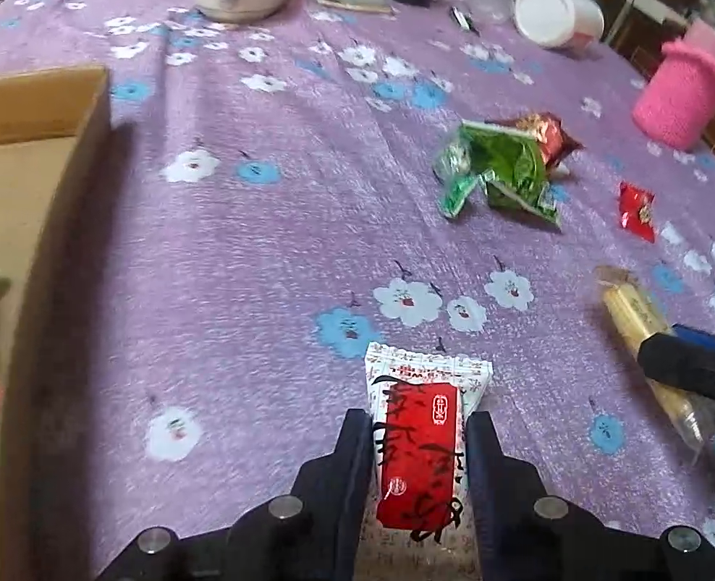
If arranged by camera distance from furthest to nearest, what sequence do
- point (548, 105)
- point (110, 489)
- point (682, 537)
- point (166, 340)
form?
point (548, 105), point (166, 340), point (110, 489), point (682, 537)

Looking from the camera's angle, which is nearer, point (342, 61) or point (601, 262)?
point (601, 262)

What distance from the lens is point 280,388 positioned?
140mm

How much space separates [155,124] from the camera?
0.677 feet

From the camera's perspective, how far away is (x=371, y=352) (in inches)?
5.59

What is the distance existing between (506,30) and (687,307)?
0.407m

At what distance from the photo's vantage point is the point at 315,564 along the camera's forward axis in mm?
68

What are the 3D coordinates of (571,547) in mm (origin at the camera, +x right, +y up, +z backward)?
(36, -45, -62)

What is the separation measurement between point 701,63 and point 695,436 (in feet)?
1.223

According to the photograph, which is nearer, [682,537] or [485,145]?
[682,537]

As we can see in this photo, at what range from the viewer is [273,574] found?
62mm

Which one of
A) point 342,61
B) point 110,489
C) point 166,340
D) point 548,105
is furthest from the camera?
point 548,105

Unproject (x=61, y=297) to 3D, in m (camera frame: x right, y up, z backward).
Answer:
(-0.111, -0.001, -0.139)

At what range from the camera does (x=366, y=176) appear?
0.214m

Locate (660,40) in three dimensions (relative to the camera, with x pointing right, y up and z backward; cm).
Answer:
(84.9, 75.6, -92.8)

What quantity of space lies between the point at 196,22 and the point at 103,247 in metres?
0.246

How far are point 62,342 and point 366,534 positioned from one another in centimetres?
11.7

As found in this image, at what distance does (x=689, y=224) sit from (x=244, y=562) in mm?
363

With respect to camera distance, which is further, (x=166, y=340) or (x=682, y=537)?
(x=166, y=340)

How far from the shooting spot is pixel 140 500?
0.108 metres

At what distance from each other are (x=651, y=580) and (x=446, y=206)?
0.178m

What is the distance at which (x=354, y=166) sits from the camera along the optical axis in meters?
0.216

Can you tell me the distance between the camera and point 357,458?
9.8 centimetres
